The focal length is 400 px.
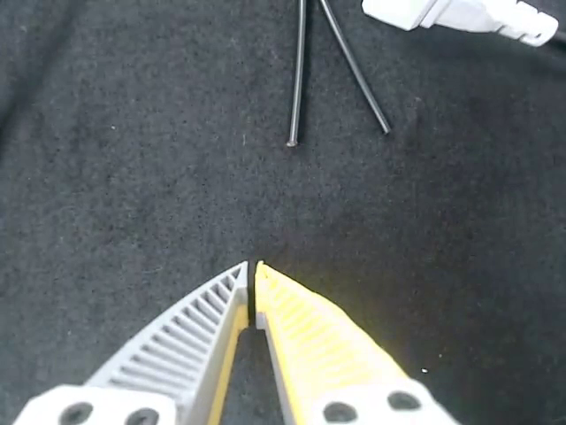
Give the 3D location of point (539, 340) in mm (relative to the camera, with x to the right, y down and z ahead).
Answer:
(88, 44, 133)

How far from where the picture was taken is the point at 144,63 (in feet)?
0.468

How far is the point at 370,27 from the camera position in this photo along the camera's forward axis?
143 millimetres

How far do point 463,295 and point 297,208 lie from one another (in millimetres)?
62

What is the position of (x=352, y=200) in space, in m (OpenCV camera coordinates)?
(0.027, -0.002, 0.138)

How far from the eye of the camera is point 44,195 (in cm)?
13.9

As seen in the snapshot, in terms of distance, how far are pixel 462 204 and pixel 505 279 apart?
2.9cm

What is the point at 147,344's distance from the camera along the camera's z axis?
0.293ft

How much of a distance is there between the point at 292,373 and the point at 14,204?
0.113 meters

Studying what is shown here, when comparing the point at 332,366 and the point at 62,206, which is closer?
the point at 332,366

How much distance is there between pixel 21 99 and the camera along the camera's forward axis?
142 mm

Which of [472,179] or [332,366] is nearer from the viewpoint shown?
[332,366]

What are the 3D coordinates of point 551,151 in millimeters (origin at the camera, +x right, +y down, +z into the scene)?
(96, -19, 139)

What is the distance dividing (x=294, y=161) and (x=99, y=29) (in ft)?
0.276

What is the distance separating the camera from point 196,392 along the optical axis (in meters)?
0.078

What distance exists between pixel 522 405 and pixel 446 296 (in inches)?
1.69

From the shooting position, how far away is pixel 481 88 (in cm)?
14.1

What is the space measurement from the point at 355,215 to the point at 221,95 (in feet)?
0.205

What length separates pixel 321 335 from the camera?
0.097 m

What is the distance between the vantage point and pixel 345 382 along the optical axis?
0.082 m

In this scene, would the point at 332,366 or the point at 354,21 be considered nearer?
the point at 332,366
